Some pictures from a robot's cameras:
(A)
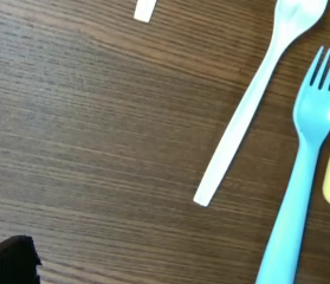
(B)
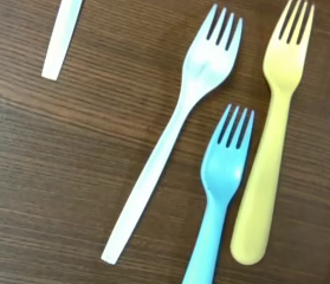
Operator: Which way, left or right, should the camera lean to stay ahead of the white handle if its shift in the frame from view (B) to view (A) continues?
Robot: right
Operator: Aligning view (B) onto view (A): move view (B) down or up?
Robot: up
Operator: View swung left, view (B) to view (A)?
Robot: yes
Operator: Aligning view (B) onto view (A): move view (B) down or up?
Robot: up
